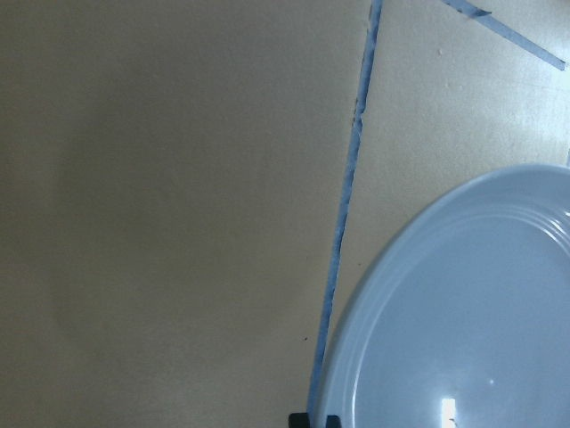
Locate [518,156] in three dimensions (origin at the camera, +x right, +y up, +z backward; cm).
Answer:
(24.7, 6.4, -43.9)

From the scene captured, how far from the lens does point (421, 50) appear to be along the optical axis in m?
0.31

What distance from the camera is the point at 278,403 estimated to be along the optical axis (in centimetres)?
29.7

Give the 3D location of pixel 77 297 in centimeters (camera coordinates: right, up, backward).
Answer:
(-10.1, -3.9, -20.0)

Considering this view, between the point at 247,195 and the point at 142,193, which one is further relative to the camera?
the point at 247,195

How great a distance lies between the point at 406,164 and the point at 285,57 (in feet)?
0.44

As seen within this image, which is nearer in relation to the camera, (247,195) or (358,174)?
(247,195)

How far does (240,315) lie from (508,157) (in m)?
0.33

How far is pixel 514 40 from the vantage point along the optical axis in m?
0.39

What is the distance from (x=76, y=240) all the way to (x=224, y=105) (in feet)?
0.33

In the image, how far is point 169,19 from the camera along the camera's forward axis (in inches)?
7.87

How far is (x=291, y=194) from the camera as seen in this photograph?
0.864 ft

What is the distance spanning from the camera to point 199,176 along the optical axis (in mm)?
225

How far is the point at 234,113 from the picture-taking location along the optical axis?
23.0 centimetres

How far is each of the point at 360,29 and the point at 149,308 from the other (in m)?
0.22

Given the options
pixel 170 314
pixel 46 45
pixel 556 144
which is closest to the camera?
pixel 46 45

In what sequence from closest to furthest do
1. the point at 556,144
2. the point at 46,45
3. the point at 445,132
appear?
the point at 46,45, the point at 445,132, the point at 556,144

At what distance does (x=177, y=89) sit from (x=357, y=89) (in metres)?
0.13

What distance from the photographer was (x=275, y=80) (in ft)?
0.79

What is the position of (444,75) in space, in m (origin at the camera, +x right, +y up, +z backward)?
(0.129, 0.114, -0.334)

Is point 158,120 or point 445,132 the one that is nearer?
point 158,120

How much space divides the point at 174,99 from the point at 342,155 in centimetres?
12.1

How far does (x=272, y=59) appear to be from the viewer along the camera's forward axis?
0.24 metres
